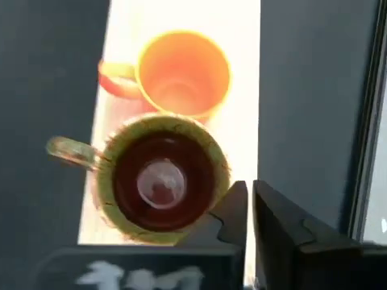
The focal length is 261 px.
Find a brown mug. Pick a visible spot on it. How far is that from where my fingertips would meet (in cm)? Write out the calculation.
Where the fingertips would meet: at (249, 190), depth ≈ 10.9 cm
Brown mug: at (161, 181), depth ≈ 27.2 cm
Forward = object depth - fingertip depth = 27.2 - 10.9 = 16.3 cm
Right of the fingertips ≈ -7.5 cm
Down from the fingertips ≈ 1.9 cm
Total distance = sqrt(forward^2 + right^2 + down^2) = sqrt(16.3^2 + (-7.5)^2 + 1.9^2) = 18.0 cm
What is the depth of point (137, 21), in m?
0.324
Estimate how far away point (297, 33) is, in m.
0.438
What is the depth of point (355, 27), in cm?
47.7
